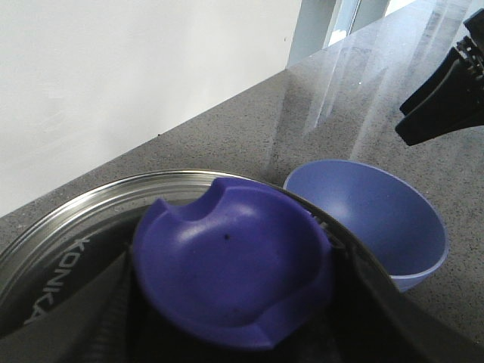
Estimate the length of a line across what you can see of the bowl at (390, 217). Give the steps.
Actual span ~ 14.5 cm
Edge pixels: (318, 160), (438, 267)
Apparent span = sqrt((438 - 318)**2 + (267 - 160)**2) = 161 px
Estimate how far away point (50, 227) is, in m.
0.163
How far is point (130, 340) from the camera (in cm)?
9.5
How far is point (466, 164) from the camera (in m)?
0.561
